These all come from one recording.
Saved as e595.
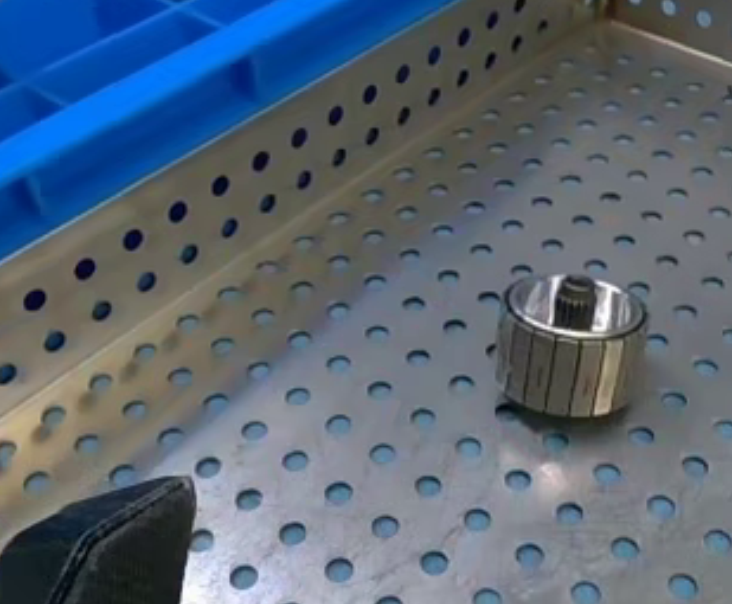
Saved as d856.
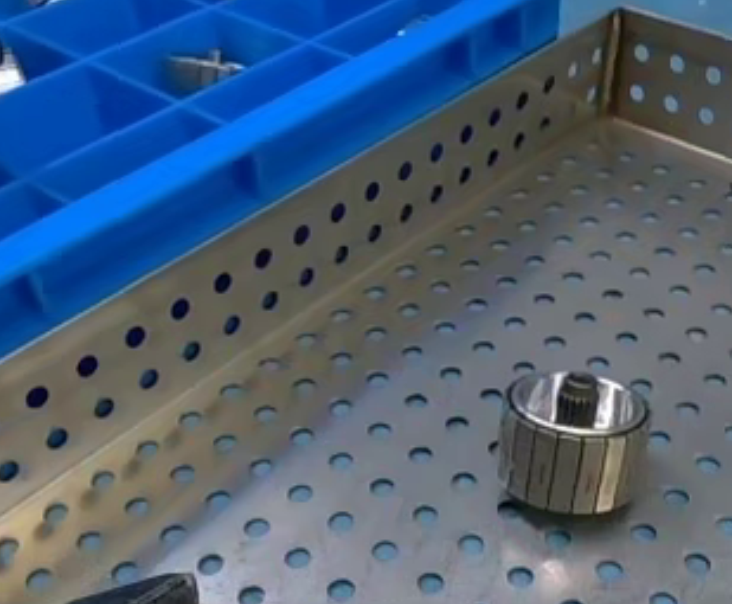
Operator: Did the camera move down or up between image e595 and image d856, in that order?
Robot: up
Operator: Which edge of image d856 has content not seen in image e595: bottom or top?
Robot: top
